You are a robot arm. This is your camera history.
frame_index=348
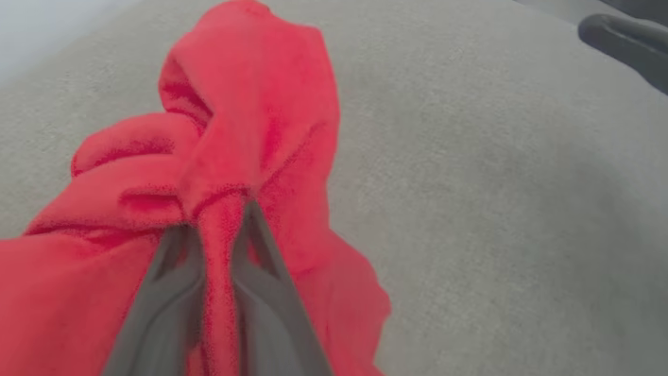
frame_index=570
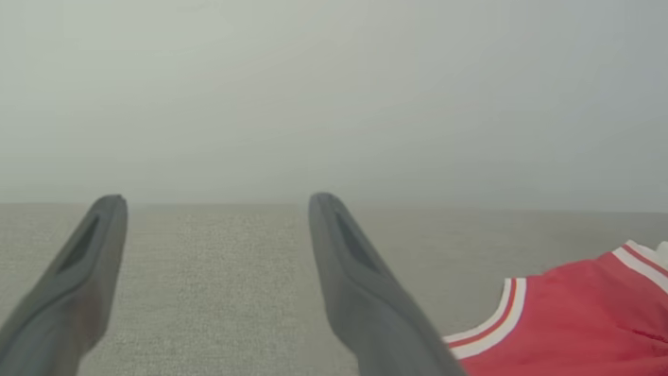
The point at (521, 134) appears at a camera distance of 73 cm.
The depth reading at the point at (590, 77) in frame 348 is 47 cm.
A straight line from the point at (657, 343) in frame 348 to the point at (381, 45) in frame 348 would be 28 cm long.
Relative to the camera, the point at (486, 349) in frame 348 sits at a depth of 25 cm.
